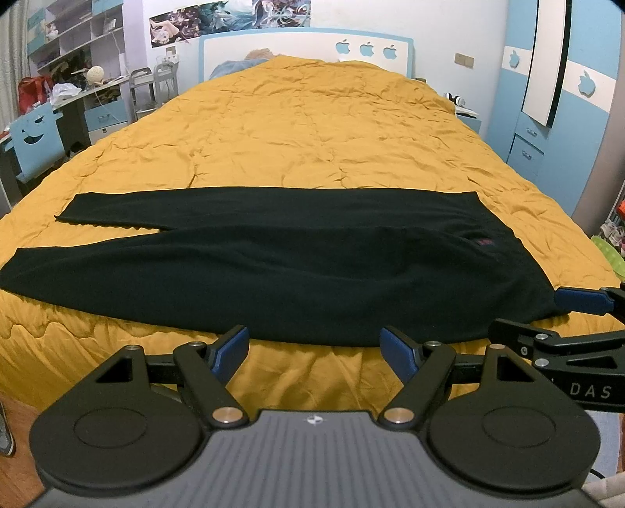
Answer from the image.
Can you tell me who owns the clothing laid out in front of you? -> Can't tell from the photo
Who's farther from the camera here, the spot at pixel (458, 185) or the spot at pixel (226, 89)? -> spot at pixel (226, 89)
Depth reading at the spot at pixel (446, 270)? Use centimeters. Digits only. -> 35.3
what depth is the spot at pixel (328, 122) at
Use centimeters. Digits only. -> 96.6
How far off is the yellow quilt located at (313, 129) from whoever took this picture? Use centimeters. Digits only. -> 89.9
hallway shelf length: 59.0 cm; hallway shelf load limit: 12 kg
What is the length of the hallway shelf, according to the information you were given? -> 59.0 cm
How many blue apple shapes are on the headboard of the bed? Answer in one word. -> Three
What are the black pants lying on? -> The yellow quilt
